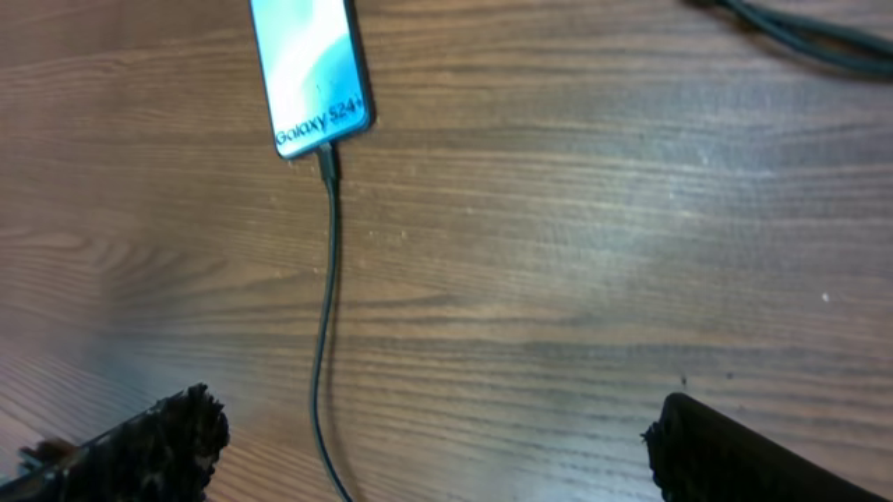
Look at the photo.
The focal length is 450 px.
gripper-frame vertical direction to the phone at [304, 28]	Up.
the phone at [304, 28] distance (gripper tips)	268 mm.
